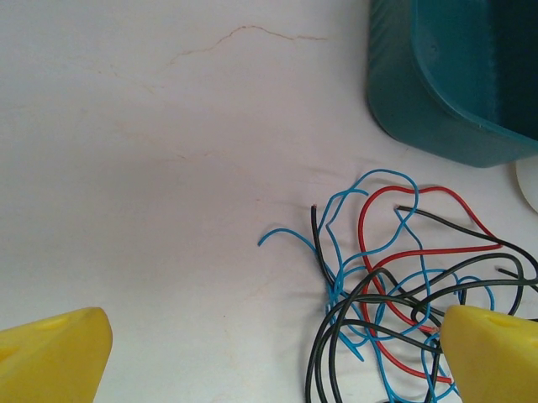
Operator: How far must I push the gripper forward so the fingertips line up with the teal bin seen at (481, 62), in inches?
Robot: 10.9 in
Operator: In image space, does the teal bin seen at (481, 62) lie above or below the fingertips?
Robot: above
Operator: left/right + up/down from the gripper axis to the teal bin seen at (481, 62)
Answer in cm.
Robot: right 20.2 cm, up 5.6 cm
